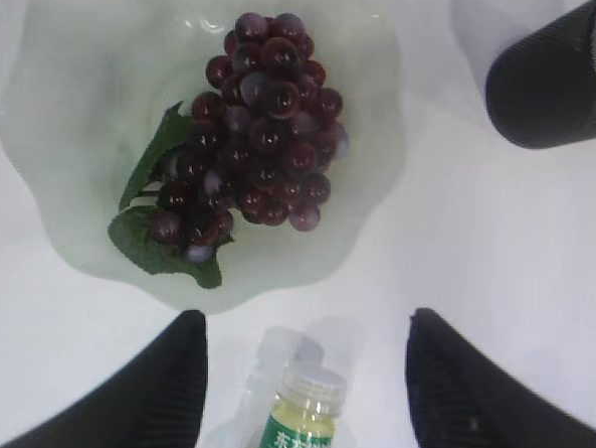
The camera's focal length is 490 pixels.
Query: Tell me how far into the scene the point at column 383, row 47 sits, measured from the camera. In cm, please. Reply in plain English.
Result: The point at column 383, row 47 appears at a camera distance of 28.7 centimeters.
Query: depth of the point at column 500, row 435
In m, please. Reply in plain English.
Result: The point at column 500, row 435 has a depth from the camera of 0.071 meters.
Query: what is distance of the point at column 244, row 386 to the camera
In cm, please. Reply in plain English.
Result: In this image, the depth of the point at column 244, row 386 is roughly 32.8 centimeters.
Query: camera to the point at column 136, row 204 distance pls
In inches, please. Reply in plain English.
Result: The point at column 136, row 204 is at a depth of 11.7 inches.
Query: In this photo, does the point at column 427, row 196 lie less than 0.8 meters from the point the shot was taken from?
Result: yes
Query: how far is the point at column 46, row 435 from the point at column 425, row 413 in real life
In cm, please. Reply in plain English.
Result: The real-world distance between the point at column 425, row 413 and the point at column 46, row 435 is approximately 7.2 centimeters.
